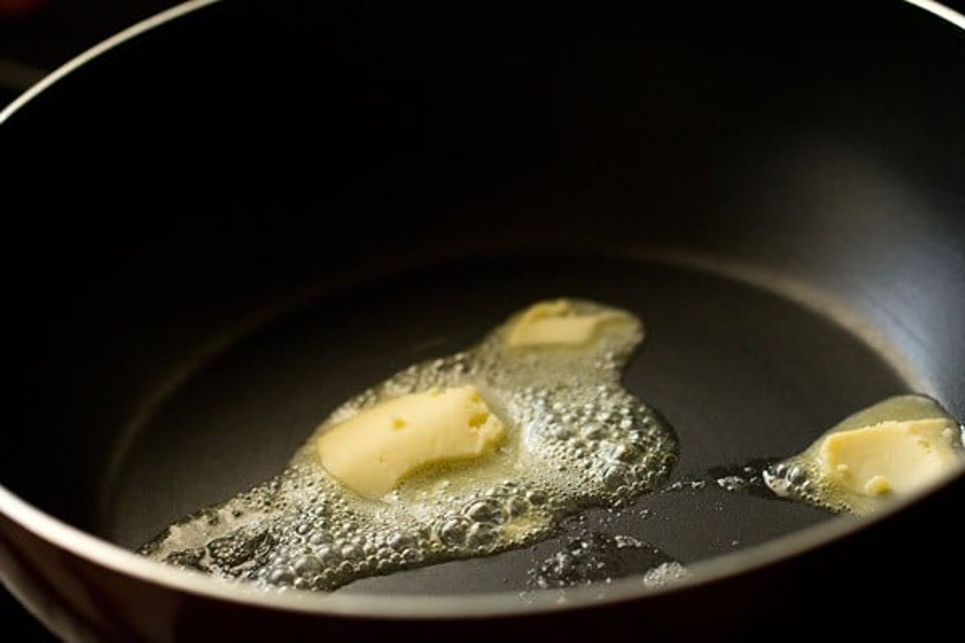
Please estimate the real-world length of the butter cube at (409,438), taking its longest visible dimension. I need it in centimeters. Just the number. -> 3.9
